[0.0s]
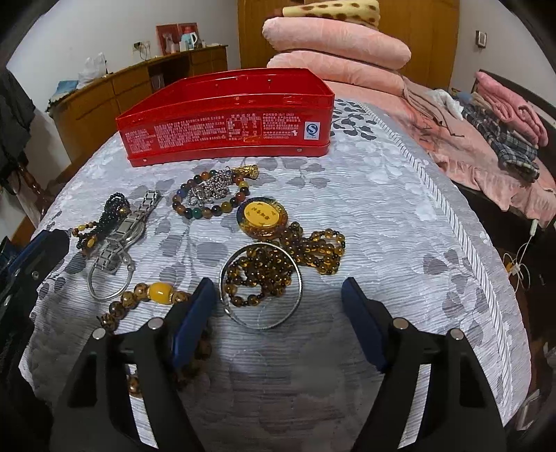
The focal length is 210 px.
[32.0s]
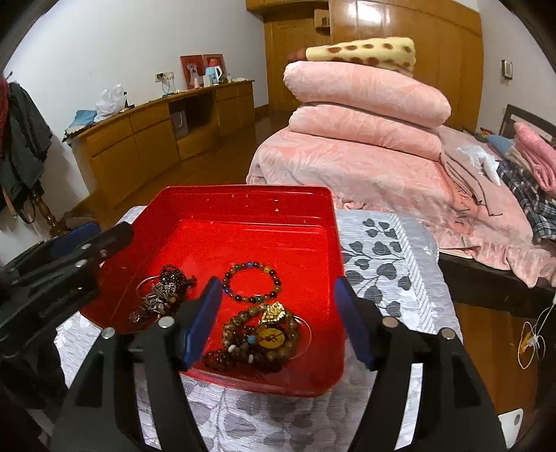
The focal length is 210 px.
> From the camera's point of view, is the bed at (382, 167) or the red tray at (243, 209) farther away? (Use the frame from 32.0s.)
Of the pair the red tray at (243, 209) and the bed at (382, 167), the one farther out is the bed.
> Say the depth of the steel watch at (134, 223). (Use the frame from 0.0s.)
The steel watch at (134, 223) sits 0.144 meters from the camera.
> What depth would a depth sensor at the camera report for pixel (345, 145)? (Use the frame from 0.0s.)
Pixel (345, 145) lies at roughly 0.233 meters from the camera.
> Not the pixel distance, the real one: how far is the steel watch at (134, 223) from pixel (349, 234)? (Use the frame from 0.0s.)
As the crow flies, the steel watch at (134, 223) to pixel (349, 234) is 0.167 meters.
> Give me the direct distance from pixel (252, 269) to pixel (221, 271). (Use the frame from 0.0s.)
The actual distance between pixel (252, 269) and pixel (221, 271) is close to 0.019 meters.
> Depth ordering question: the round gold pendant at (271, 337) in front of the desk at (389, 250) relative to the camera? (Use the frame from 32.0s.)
yes
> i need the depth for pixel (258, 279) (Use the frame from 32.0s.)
The distance from the camera to pixel (258, 279) is 0.243 meters.
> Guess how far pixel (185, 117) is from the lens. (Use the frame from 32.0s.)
In camera coordinates, pixel (185, 117) has a depth of 1.611 meters.
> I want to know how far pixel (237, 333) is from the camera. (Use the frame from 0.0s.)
Pixel (237, 333) has a depth from the camera of 0.102 meters.
